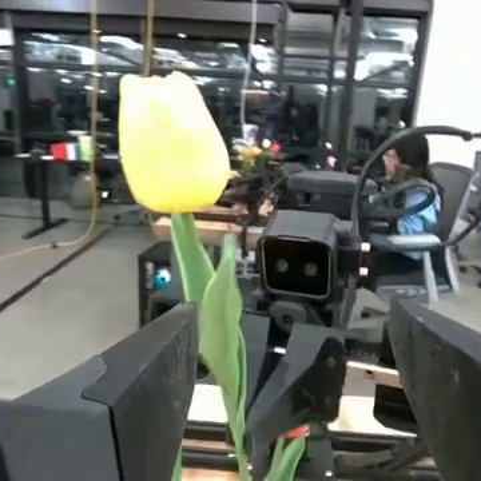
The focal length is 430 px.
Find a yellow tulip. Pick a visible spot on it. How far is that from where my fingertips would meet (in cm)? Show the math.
Where the fingertips would meet: pixel (299, 320), depth ≈ 11.0 cm
Yellow tulip: pixel (174, 155), depth ≈ 13.0 cm
Forward = object depth − fingertip depth = 13.0 − 11.0 = 2.0 cm
Right of the fingertips ≈ -3.6 cm
Down from the fingertips ≈ -4.6 cm
Distance = √(forward² + right² + down²) = √(2.0² + (-3.6)² + (-4.6)²) = 6.2 cm
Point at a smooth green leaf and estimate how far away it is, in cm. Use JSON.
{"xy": [193, 258], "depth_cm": 16.2}
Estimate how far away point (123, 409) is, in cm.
6.2
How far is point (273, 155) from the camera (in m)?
2.23
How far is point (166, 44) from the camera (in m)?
4.76
